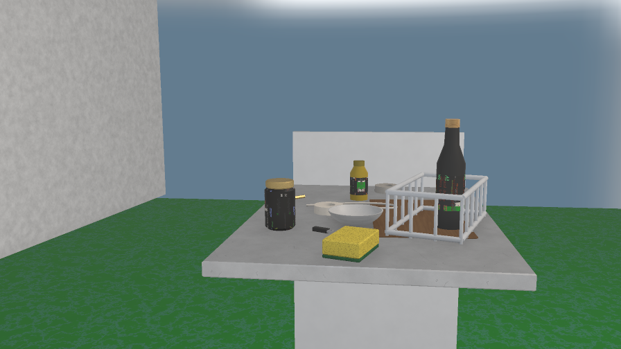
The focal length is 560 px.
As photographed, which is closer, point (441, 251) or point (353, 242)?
point (353, 242)

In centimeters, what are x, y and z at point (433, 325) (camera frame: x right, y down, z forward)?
(43.4, 53.2, 196.1)

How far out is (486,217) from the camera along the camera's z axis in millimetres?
1283

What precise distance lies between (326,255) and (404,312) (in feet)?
3.577

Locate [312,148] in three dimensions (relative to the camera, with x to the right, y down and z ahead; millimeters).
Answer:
(8, -90, 1925)

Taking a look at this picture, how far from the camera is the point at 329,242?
974mm

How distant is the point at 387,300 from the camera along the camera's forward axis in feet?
6.465

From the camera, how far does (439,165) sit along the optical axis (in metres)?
1.166

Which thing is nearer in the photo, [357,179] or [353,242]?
[353,242]

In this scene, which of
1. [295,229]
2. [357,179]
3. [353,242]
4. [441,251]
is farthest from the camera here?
[357,179]

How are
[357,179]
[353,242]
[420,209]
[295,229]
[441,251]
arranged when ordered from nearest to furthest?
1. [353,242]
2. [441,251]
3. [295,229]
4. [420,209]
5. [357,179]

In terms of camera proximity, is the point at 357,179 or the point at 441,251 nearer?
the point at 441,251

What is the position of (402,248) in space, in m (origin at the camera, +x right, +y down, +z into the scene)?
(0.172, 0.138, 1.042)

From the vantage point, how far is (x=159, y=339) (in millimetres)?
2729

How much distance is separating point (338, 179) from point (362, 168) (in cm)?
45.0

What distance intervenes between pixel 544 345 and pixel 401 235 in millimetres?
1929

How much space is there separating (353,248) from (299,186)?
30.00 inches

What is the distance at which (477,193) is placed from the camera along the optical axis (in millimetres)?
1187

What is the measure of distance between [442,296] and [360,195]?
675mm

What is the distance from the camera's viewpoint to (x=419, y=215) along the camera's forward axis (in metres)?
1.310

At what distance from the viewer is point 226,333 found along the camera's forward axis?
2795 millimetres

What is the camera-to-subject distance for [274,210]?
1.163m

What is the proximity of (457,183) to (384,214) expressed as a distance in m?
0.221
